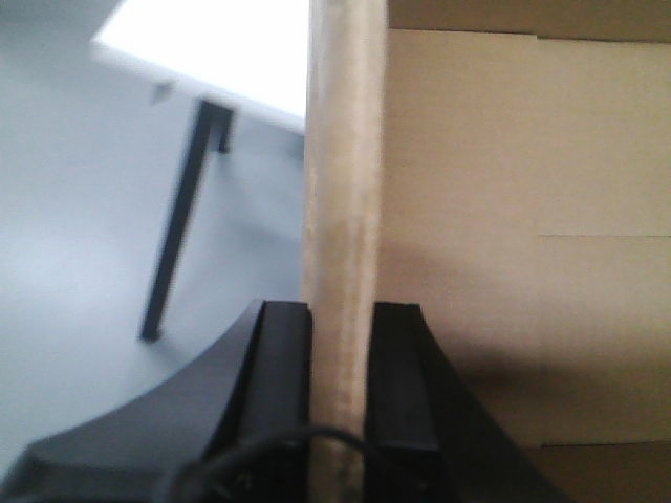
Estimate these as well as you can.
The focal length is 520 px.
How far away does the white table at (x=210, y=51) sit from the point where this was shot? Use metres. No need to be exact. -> 0.71 m
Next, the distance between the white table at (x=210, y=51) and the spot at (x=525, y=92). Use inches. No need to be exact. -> 20 in
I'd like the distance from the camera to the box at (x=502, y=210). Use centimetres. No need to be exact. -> 32 cm
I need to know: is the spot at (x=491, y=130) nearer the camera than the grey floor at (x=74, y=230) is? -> yes
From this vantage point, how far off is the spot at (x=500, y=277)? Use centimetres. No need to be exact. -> 31 cm
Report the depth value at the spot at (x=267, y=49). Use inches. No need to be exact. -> 29 in
